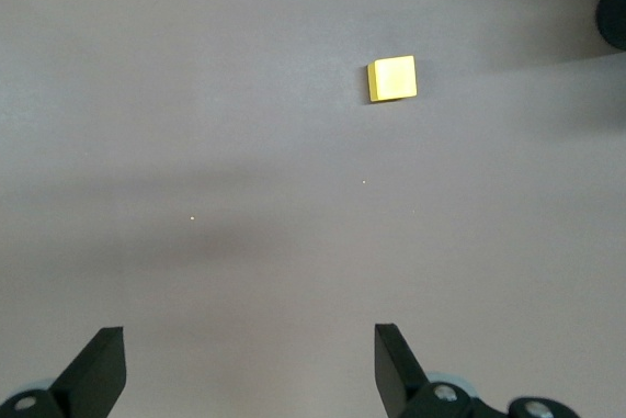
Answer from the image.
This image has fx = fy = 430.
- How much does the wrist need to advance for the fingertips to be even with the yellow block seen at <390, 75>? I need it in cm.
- 38.0 centimetres
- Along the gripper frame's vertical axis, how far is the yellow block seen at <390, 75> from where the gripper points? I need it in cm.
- up by 14.5 centimetres
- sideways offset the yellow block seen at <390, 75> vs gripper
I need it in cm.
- right by 15.4 centimetres
